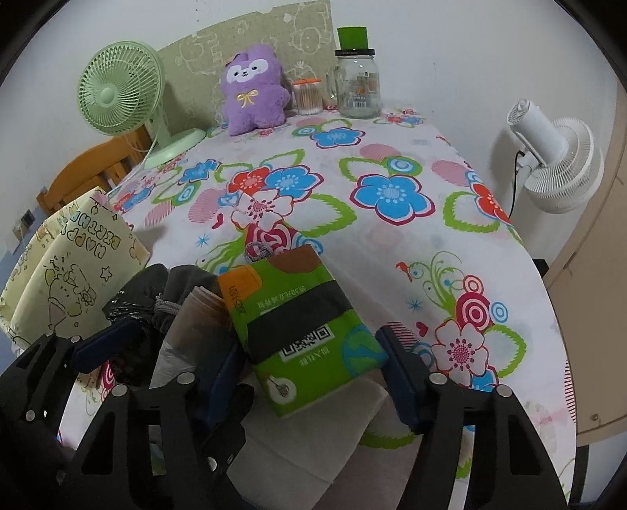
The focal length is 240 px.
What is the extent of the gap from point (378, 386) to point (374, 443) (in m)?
0.034

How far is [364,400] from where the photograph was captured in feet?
0.325

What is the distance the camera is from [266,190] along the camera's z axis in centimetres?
25.4

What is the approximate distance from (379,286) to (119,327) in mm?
171

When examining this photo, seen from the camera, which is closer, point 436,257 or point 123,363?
point 123,363

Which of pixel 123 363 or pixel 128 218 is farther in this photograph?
pixel 128 218

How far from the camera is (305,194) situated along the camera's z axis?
0.237m

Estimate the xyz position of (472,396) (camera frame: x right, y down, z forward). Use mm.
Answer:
(57, 45, 63)

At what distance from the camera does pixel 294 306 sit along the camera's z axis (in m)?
0.104

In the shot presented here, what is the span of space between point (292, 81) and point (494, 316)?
0.590m

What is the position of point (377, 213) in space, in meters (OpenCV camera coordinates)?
(0.058, -0.049, 0.205)

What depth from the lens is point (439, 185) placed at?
22.3 centimetres

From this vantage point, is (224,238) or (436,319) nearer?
(436,319)

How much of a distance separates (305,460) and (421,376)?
0.209ft

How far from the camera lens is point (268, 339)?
0.311 ft

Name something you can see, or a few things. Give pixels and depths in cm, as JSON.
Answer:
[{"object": "white folded cloth", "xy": [313, 443], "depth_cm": 8.8}, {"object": "purple plush toy", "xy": [255, 90], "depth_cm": 36.3}, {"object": "green tissue pack", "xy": [302, 330], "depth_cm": 9.8}]

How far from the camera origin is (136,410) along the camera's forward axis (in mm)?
54

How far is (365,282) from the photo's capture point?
162 mm
